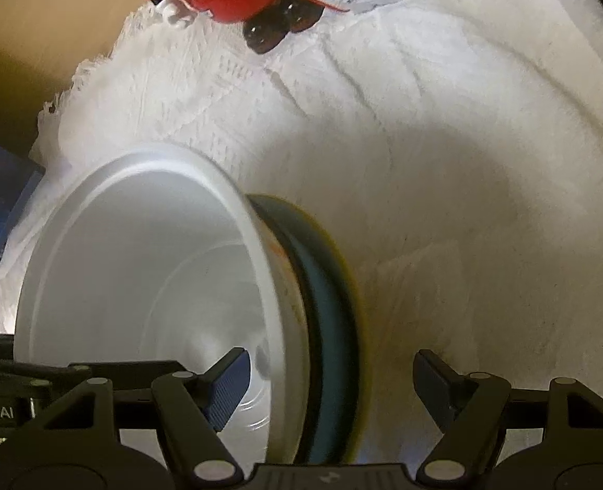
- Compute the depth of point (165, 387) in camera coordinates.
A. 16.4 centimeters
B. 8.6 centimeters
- B
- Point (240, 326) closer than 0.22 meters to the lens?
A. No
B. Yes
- B
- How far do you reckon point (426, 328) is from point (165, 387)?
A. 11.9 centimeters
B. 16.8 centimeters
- A
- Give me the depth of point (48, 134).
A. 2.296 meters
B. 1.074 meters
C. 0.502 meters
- C
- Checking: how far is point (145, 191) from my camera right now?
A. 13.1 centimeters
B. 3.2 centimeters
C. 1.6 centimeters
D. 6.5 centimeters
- A
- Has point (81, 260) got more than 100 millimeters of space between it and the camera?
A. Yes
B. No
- A
